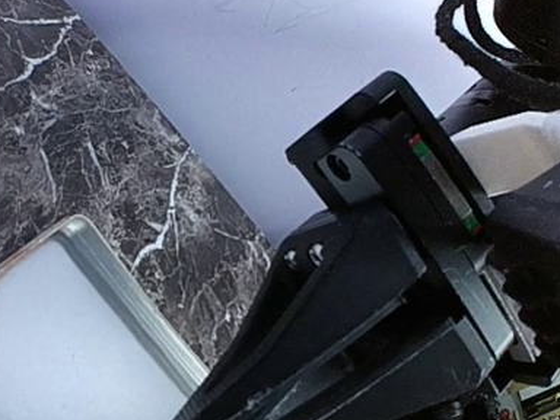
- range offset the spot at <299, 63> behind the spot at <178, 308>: 7.3 inches
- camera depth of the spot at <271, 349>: 4.6 inches
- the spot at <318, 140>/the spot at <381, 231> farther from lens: the spot at <318, 140>
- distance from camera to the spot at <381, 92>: 4.9 inches
